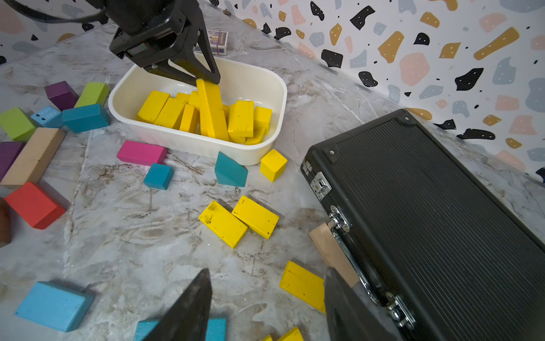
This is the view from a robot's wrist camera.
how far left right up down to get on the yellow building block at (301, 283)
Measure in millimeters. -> 39 to the right; 127 down
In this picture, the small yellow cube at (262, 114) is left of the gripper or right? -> left
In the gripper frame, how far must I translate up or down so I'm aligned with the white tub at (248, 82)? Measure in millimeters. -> 65 up
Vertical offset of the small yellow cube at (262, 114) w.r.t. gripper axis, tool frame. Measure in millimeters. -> 21 up
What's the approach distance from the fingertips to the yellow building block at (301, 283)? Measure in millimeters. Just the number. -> 85
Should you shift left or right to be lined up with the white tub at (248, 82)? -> left
